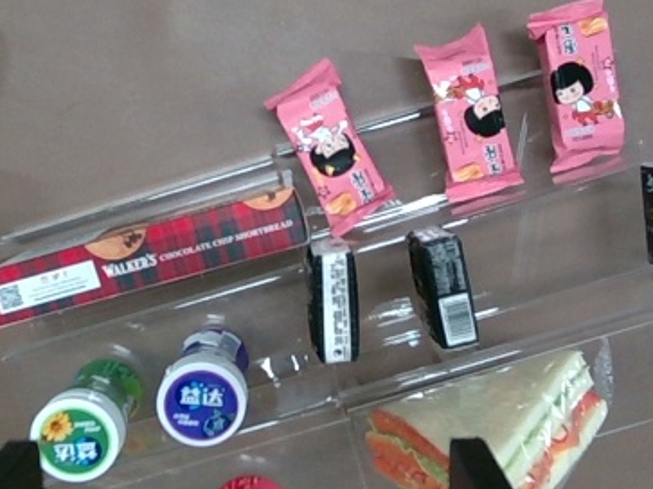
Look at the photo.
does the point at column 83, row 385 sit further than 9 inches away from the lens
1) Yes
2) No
1)
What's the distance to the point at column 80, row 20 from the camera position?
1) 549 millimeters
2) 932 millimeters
1)
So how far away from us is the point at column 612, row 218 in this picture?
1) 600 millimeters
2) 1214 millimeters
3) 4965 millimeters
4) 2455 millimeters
1)
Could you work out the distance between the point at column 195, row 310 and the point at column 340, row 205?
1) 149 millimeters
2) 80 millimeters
1)
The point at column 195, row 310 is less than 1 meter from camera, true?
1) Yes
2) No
1)
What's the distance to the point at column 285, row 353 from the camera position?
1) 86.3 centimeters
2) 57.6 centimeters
2)
